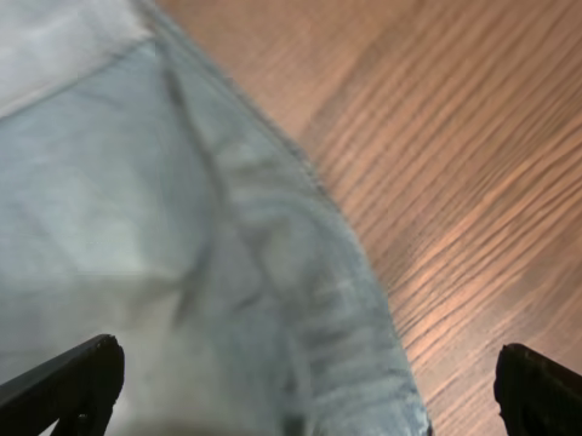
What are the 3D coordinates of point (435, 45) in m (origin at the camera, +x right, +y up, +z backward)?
(0.088, 0.105, -0.234)

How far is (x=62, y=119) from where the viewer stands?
0.23m

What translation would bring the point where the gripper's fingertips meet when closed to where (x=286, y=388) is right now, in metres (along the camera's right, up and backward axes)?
(-0.007, -0.074, -0.154)

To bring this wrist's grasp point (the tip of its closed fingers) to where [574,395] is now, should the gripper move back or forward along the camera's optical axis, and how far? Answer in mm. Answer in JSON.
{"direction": "back", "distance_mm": 29}

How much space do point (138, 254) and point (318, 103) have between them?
141 mm

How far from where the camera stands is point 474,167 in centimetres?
24.0

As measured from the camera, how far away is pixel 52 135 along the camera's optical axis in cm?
23.6

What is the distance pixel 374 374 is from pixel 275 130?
16.6 cm

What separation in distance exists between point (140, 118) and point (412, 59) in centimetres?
16.6

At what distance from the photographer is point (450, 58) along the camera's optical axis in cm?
23.5

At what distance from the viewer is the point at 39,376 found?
0.07 m

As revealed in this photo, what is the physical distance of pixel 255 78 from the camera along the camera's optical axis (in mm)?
234

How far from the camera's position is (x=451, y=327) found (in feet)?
0.81

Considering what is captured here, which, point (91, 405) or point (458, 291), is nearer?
point (91, 405)

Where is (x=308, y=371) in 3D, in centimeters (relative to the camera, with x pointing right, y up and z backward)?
(1.1, -9.7, -24.8)

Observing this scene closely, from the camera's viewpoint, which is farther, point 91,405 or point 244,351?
point 244,351

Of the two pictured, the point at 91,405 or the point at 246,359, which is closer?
the point at 91,405

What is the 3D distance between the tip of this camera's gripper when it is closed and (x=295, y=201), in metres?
0.15

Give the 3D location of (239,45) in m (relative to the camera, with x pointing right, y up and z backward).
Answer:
(-0.030, 0.102, -0.233)

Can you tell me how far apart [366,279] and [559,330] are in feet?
0.44

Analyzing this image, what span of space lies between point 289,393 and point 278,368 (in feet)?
0.06

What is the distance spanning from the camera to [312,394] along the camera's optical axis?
250 mm

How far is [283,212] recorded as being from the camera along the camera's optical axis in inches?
9.47

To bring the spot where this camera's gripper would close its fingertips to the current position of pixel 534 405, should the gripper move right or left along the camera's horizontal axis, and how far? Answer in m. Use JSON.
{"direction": "right", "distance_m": 0.046}

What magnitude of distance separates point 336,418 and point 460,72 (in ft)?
0.76
